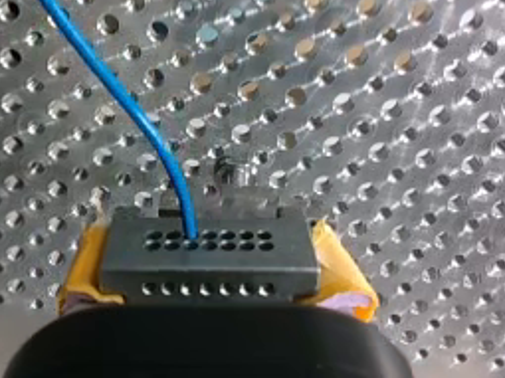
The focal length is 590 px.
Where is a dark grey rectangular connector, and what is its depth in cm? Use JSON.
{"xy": [248, 262], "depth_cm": 12.1}
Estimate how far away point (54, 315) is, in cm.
31.4
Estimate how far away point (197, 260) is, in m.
0.122
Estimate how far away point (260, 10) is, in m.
0.236
